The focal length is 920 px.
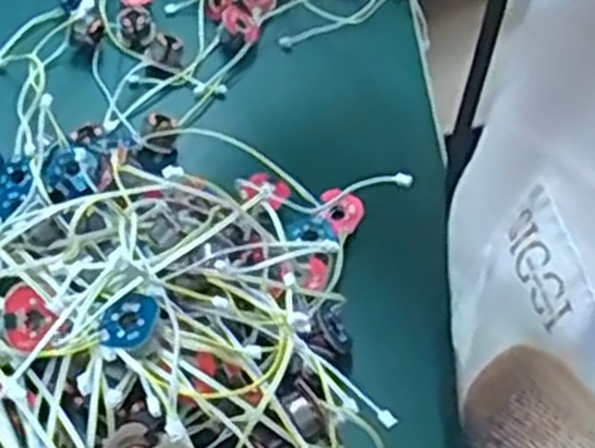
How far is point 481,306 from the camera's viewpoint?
280 millimetres

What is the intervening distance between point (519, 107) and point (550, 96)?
0.039 ft

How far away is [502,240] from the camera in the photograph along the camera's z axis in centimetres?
27.2

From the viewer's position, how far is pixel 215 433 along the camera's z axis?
0.987 ft

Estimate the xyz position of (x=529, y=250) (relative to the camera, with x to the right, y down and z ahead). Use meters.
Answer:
(0.064, 0.008, 0.259)

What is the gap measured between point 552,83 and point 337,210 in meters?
0.141

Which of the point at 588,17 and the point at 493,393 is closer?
the point at 588,17

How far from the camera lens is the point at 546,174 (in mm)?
260

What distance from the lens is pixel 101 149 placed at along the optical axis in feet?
1.283

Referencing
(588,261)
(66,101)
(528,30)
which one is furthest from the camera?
(66,101)

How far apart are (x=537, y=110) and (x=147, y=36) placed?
0.259m

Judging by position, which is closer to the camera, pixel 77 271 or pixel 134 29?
pixel 77 271

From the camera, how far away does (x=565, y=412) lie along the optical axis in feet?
0.824

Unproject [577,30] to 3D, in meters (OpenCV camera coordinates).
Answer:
(0.075, -0.052, 0.252)

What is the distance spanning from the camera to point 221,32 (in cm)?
47.3

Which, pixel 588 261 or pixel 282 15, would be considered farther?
pixel 282 15

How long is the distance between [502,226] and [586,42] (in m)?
0.057

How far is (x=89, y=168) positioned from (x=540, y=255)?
0.676 ft

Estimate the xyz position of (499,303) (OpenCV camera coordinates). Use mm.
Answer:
(59, 23, 271)

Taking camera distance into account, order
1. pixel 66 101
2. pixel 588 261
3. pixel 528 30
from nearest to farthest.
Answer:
pixel 588 261, pixel 528 30, pixel 66 101

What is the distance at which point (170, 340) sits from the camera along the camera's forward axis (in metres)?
0.287

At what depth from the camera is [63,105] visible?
44.6 centimetres

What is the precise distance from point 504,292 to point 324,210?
127mm
